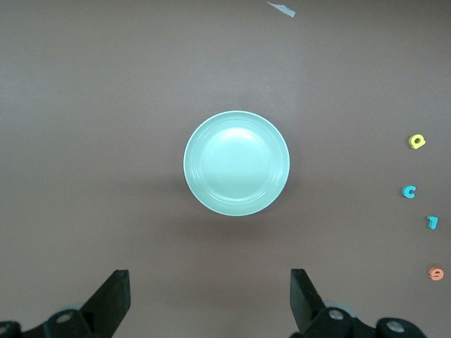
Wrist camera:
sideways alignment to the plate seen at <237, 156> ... 2.8 centimeters right
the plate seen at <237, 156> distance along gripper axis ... 36.9 centimeters
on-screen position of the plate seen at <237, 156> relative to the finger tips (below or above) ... above
